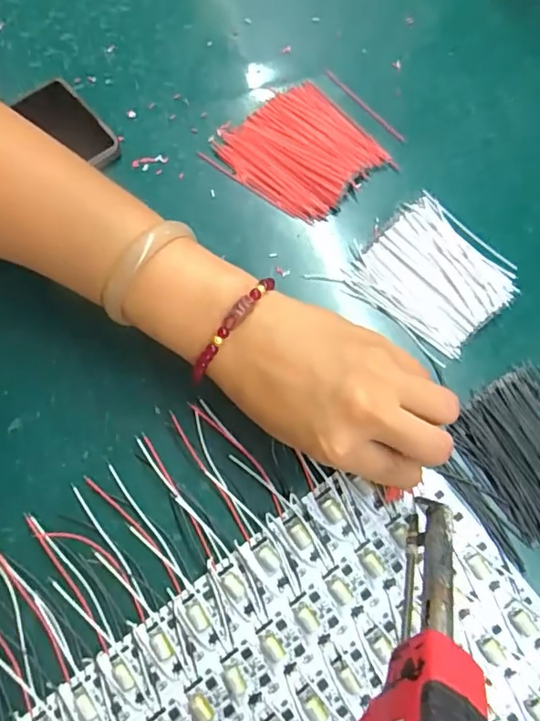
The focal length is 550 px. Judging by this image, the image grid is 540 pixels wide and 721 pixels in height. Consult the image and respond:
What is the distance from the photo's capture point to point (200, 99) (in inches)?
15.57

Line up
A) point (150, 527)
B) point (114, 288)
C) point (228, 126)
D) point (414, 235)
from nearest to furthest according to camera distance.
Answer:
1. point (114, 288)
2. point (150, 527)
3. point (414, 235)
4. point (228, 126)

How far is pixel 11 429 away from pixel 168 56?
285 millimetres

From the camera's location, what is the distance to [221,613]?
29.4 centimetres

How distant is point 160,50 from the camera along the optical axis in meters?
0.403

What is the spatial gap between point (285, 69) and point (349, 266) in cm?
16.6

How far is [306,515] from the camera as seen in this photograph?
12.17 inches

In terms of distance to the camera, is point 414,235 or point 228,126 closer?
point 414,235

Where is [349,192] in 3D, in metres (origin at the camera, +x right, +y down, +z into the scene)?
(0.054, -0.114, 0.372)

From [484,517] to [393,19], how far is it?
0.359 m

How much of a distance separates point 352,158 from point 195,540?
263 millimetres

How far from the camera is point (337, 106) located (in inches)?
15.48

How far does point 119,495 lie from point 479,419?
0.212 meters

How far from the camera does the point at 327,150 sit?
371mm

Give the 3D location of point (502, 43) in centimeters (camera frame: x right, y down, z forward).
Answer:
(17.5, -23.9, 41.6)

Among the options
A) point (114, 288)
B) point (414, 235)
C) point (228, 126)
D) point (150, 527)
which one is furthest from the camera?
point (228, 126)

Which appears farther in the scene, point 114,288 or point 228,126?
point 228,126

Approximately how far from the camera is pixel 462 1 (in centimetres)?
42.8

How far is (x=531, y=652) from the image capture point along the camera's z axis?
288mm

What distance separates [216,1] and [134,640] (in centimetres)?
44.4

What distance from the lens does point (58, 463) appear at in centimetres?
31.5

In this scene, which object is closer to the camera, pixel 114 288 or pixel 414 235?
pixel 114 288

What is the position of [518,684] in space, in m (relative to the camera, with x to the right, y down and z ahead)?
(0.128, 0.166, 0.283)
